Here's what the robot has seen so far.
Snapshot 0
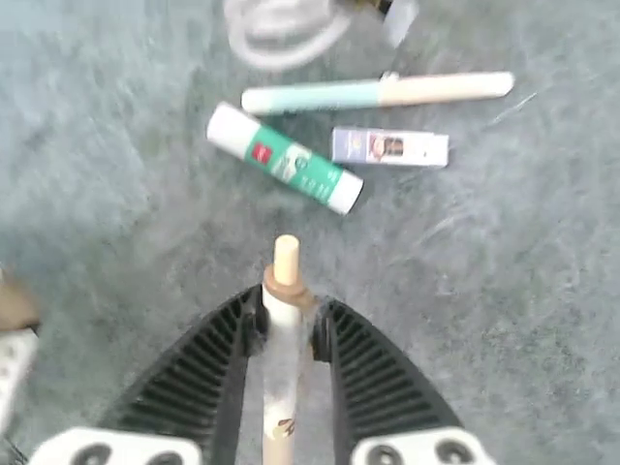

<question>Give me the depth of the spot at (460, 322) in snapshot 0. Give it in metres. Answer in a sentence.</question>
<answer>The camera's distance to the spot at (460, 322) in snapshot 0 comes out to 0.242 metres.</answer>
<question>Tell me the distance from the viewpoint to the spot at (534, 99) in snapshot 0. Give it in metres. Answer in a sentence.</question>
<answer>The z-distance from the camera to the spot at (534, 99) in snapshot 0 is 0.241 metres.</answer>
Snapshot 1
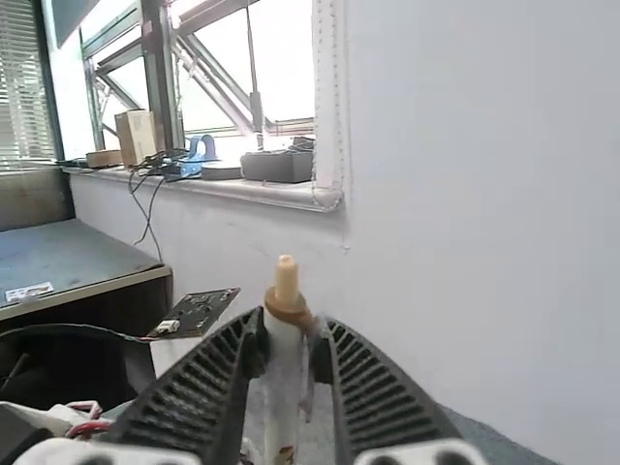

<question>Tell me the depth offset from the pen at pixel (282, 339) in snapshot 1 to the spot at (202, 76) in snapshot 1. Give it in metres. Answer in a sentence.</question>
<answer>Measured from the camera, the spot at (202, 76) in snapshot 1 sits behind the pen at pixel (282, 339) in snapshot 1 by 1.081 metres.</answer>
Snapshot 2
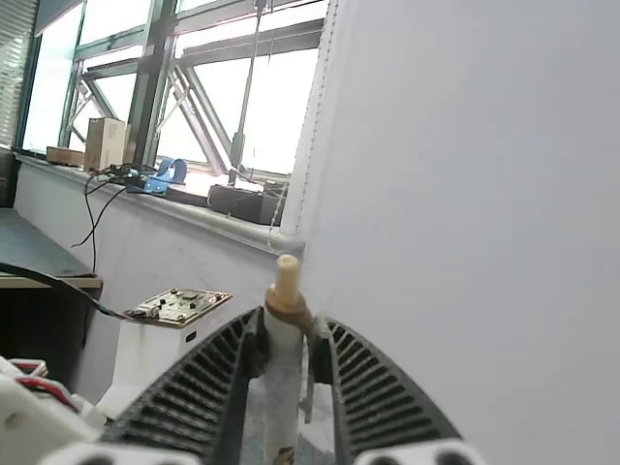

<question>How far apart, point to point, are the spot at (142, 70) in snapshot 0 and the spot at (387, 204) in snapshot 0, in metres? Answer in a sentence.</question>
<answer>The vector from the spot at (142, 70) in snapshot 0 to the spot at (387, 204) in snapshot 0 has a length of 0.148 metres.</answer>
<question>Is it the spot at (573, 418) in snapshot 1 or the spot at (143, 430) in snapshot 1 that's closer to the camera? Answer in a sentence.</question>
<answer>Looking at the spot at (573, 418) in snapshot 1 and the spot at (143, 430) in snapshot 1, the camera sits closer to the spot at (143, 430) in snapshot 1.</answer>
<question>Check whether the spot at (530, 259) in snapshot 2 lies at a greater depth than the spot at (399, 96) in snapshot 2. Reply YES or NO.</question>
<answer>NO</answer>
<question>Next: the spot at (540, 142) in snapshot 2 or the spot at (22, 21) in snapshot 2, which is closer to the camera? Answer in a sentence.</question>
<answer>Of the two, the spot at (540, 142) in snapshot 2 and the spot at (22, 21) in snapshot 2, the one nearest the camera is the spot at (540, 142) in snapshot 2.</answer>
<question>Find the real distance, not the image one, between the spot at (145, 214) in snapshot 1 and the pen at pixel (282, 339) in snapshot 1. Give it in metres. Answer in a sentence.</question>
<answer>The distance of the spot at (145, 214) in snapshot 1 from the pen at pixel (282, 339) in snapshot 1 is about 1.369 metres.</answer>
